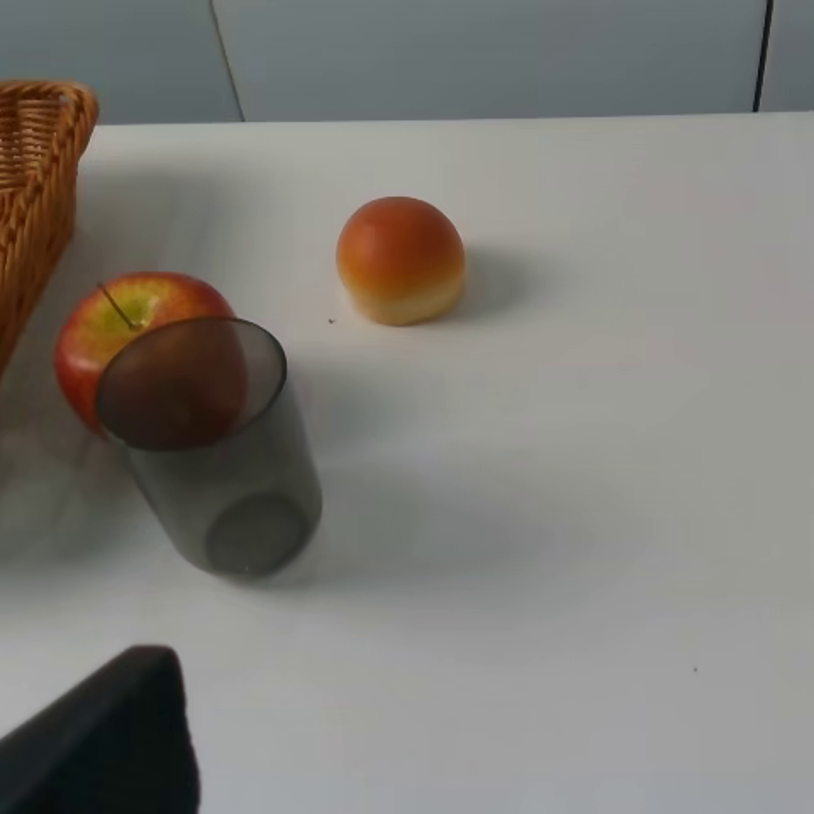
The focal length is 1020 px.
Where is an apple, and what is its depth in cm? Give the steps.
Position in the image: (129, 309)
Endpoints: (61, 391), (190, 279)
Span in pixels = √((190 − 61)² + (391 − 279)²) = 171 px
Physical span ≈ 7.3 cm
Distance = focal length × physical span / span in pixels = 1020 × 7.3 / 171 = 43.5 cm
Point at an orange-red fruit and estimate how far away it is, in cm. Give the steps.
Position in the image: (399, 258)
Endpoints: (338, 261), (465, 261)
Span in pixels = 465 − 338 = 127 px
Physical span ≈ 6.5 cm
Distance = focal length × physical span / span in pixels = 1020 × 6.5 / 127 = 52.2 cm
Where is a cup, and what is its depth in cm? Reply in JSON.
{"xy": [224, 448], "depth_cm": 36.1}
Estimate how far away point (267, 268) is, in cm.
57.1
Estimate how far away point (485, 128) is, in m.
0.66
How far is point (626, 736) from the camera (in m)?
0.38
